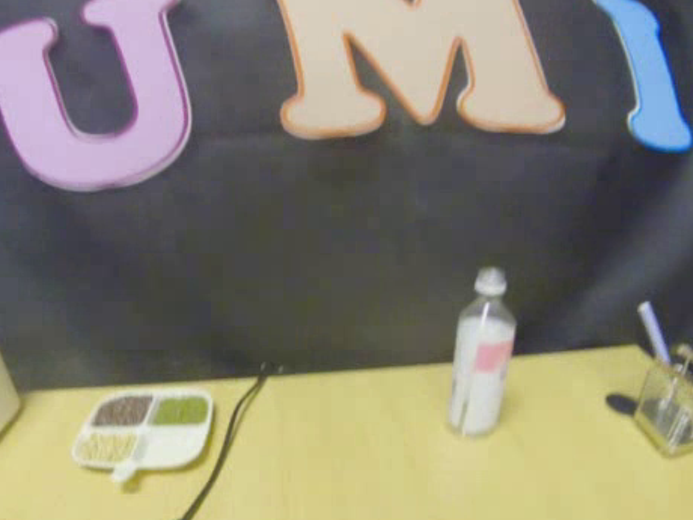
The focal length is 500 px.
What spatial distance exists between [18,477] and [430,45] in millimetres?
776

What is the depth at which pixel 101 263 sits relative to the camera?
1.946 ft

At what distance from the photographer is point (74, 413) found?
533mm

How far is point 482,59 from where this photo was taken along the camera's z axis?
0.575 metres

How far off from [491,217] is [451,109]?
0.165 m

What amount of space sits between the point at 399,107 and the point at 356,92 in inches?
2.20

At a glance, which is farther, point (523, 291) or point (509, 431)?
point (523, 291)

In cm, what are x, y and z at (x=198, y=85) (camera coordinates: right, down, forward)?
(-15.5, -24.9, 54.2)

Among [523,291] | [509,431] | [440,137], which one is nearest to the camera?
[509,431]

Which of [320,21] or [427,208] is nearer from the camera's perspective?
[320,21]

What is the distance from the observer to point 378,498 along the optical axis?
0.420 metres

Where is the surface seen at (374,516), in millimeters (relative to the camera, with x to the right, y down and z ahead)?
(43, 259, 395)

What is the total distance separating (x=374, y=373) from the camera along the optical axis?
2.191 ft

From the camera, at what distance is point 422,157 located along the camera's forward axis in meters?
0.606

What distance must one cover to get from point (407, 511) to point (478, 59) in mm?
597

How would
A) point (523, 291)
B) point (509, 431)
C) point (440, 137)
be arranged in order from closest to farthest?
point (509, 431) < point (440, 137) < point (523, 291)

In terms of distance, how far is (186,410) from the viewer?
20.78 inches

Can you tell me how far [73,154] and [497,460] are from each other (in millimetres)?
653

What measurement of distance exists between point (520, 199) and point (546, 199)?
43mm

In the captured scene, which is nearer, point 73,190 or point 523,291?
point 73,190

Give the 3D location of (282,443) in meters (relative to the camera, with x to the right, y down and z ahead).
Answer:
(-0.065, 0.231, 0.504)

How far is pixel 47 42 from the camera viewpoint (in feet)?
1.607

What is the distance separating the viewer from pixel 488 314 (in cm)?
49.0
